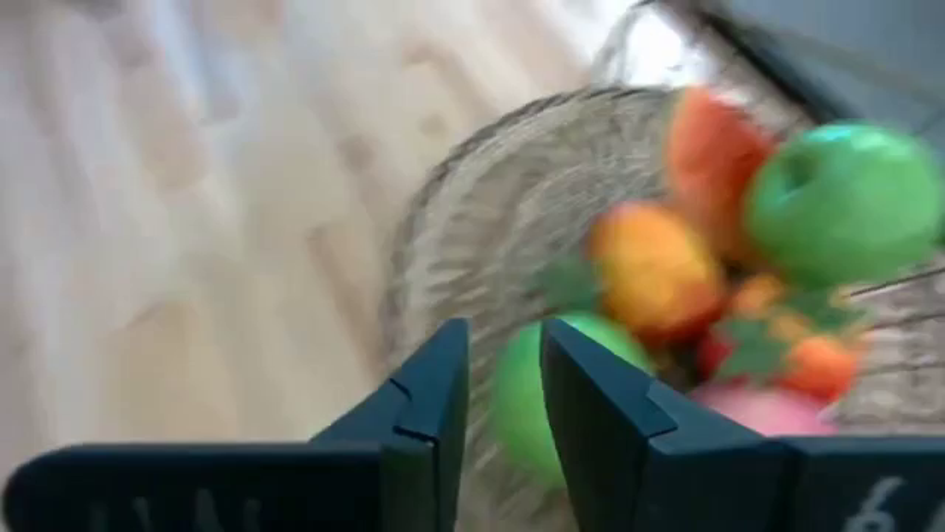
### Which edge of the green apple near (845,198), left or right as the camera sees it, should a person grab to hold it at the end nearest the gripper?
Left.

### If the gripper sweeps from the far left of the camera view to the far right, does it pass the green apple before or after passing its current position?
After.

